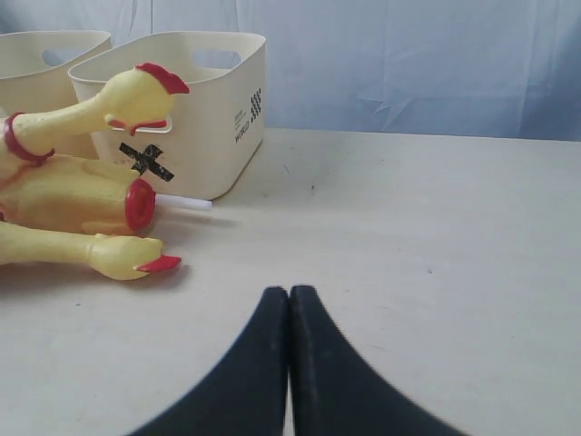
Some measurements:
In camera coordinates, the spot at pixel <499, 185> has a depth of 20.9 in.
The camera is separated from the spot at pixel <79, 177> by 16.5 in.
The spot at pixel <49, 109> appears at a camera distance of 19.6 in.
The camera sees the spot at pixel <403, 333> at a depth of 13.7 in.
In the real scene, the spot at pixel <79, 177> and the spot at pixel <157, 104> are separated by 4.3 in, point to point.
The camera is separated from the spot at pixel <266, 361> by 3.2 in.
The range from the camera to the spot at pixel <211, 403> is 2.6 in.
